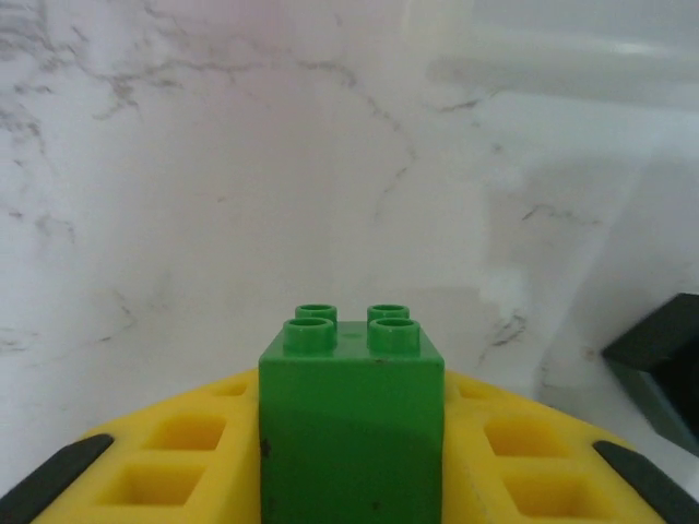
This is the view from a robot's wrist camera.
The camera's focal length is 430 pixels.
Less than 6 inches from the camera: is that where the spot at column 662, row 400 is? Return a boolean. True
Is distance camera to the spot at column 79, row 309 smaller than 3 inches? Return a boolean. False
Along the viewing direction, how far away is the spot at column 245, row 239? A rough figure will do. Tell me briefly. Approximately 5 inches.
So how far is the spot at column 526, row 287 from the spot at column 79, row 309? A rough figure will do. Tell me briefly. About 5 inches apart.
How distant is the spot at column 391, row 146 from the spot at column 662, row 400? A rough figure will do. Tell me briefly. Looks like 4 inches.
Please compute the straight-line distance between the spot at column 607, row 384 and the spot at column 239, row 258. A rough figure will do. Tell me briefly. Around 5 inches.
